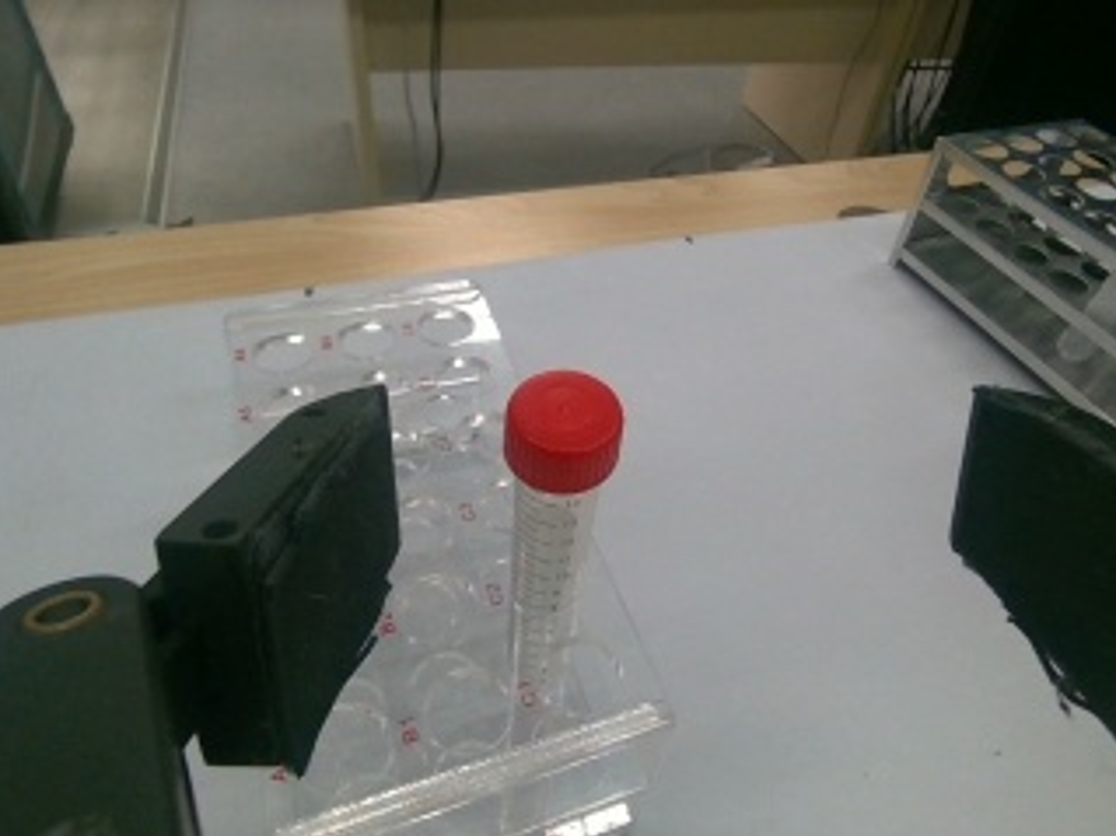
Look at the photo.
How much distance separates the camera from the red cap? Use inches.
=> about 5 inches
